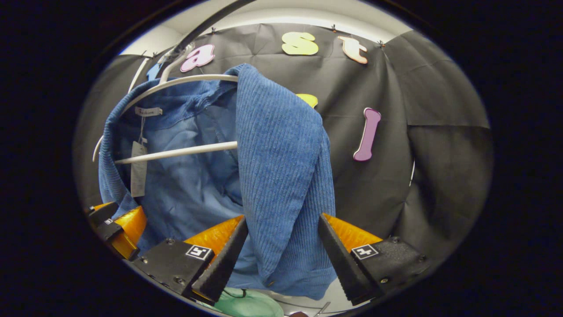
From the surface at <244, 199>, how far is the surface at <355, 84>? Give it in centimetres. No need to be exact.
75 centimetres

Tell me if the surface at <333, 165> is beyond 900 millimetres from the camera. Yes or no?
No

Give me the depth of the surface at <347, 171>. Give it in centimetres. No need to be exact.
62 centimetres

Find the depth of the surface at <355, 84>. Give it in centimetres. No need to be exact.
54 centimetres

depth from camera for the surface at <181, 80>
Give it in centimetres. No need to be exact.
10 centimetres

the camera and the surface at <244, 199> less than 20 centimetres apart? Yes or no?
Yes

